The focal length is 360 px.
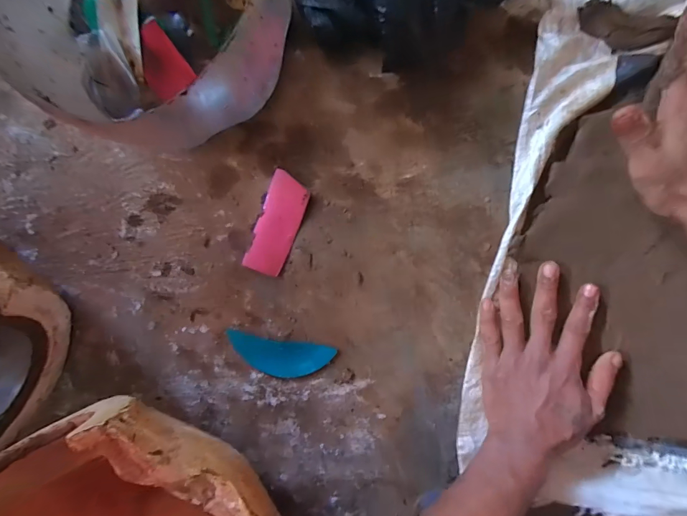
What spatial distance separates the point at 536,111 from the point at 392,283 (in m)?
0.222

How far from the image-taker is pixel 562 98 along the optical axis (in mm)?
353

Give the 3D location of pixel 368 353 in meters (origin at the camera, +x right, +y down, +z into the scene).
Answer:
(0.027, 0.106, 0.398)

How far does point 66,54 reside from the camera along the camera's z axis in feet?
1.139

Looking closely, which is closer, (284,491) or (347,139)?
(347,139)

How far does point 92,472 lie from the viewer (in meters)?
0.360

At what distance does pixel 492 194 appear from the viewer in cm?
37.6

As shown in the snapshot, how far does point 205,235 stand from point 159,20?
0.699 feet

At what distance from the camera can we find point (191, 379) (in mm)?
417

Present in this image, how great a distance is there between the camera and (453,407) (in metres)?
0.402

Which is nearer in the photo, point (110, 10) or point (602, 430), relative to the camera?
point (110, 10)

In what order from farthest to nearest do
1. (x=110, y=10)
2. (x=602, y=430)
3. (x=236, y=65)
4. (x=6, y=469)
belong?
(x=602, y=430)
(x=110, y=10)
(x=6, y=469)
(x=236, y=65)

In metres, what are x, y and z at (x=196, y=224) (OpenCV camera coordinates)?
(-0.163, -0.037, 0.396)

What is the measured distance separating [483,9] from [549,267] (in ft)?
0.870

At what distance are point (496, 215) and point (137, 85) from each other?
39.0 cm

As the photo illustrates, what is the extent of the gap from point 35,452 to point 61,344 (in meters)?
0.104

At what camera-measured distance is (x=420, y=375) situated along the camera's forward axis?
401 mm

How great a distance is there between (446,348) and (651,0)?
385 mm

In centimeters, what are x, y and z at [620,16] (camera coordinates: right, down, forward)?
(25.6, -22.3, 33.1)

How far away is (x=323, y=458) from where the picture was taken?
0.416m

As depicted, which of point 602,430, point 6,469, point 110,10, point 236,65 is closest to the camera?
point 236,65

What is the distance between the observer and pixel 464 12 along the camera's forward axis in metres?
0.304

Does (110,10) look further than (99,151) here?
No
